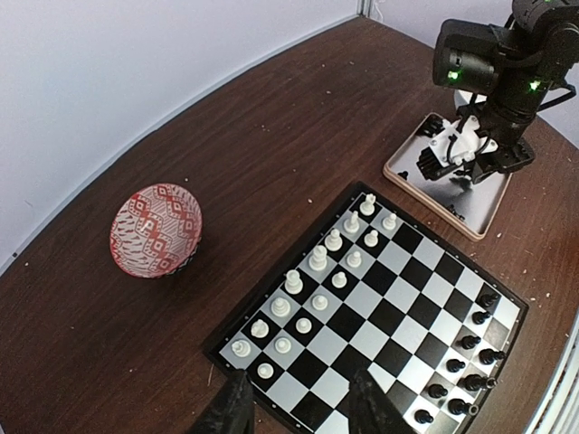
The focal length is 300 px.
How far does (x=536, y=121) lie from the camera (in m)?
0.479

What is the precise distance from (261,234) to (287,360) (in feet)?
0.508

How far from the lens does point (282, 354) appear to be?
293 mm

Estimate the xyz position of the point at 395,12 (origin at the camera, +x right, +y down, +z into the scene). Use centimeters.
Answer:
(25.3, -55.1, 62.6)

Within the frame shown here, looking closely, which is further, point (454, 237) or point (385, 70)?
point (385, 70)

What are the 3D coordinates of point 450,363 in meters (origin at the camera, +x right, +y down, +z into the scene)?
(0.165, 0.149, 0.278)

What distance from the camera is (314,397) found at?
0.273 m

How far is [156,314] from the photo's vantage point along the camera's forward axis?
327mm

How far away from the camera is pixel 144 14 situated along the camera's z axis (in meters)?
0.336

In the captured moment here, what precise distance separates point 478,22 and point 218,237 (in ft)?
2.291

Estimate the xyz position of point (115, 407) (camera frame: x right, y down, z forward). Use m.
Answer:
(-0.216, 0.215, 0.273)

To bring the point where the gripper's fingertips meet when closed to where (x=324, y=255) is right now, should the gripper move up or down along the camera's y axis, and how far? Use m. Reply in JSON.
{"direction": "up", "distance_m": 0.024}

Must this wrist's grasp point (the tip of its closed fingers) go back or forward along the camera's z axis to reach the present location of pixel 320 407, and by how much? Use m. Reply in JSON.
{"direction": "forward", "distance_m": 0.174}

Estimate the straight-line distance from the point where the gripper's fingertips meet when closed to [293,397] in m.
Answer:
0.216

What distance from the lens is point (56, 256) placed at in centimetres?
36.2

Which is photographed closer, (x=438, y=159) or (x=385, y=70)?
(x=438, y=159)

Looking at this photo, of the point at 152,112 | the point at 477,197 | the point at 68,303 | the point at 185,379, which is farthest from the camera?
the point at 152,112

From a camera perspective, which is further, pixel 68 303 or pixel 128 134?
pixel 128 134

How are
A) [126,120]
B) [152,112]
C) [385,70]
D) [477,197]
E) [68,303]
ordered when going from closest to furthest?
[68,303], [477,197], [126,120], [152,112], [385,70]

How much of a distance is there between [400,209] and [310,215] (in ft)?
0.374

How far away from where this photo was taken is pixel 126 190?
1.344 feet

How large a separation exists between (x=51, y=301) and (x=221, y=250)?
0.898 feet

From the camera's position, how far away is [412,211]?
0.385 metres

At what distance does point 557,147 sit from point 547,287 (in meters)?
0.323

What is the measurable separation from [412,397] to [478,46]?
0.348 m

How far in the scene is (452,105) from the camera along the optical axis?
0.485m

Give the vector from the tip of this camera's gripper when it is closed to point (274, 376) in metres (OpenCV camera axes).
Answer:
(-0.024, 0.100, 0.190)
